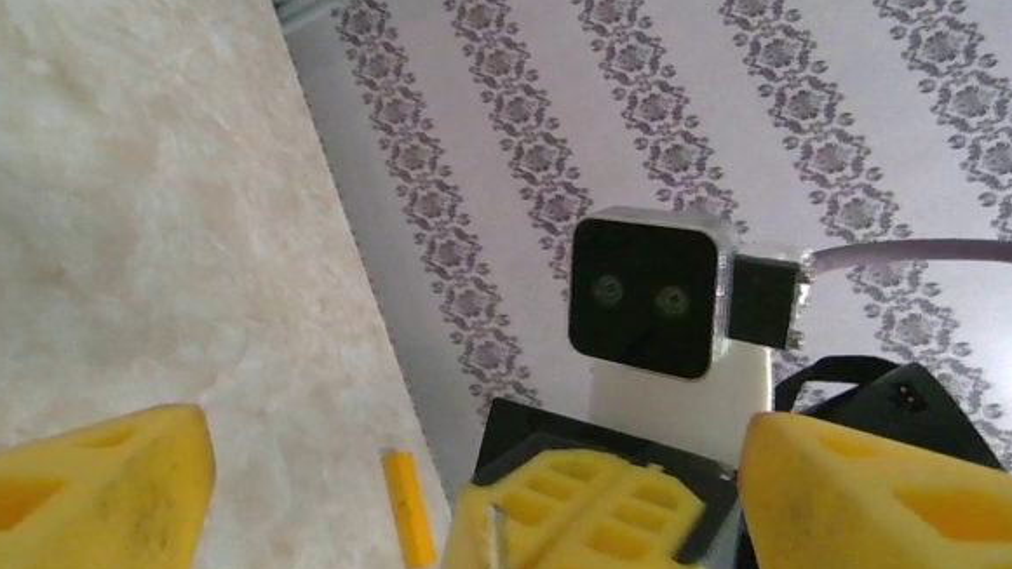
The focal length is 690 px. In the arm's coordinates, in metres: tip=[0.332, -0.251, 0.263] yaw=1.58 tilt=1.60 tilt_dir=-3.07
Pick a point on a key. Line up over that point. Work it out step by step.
Key: pixel (495, 543)
Where the gripper would land: below the picture
Error right in the picture ≈ 0.035 m
Error up in the picture ≈ 0.017 m
Picture right, in the arm's axes = (cos(yaw), sin(yaw)) = (cos(1.58), sin(1.58)) = (-0.009, 1.000)
Picture up, in the arm's axes = (-sin(yaw), cos(yaw)) = (-1.000, -0.009)
Move = error right * picture right + error up * picture up = 0.035 * (-0.009, 1.000) + 0.017 * (-1.000, -0.009) = (-0.017, 0.035) m
Goal = tip + move = (0.332, -0.251) + (-0.017, 0.035) = (0.315, -0.216) m
Distance to move = sqrt((-0.017)^2 + 0.035^2) = 0.039 m
Lined up to begin with (within 0.02 m)? 0.039 >= 0.02, so no
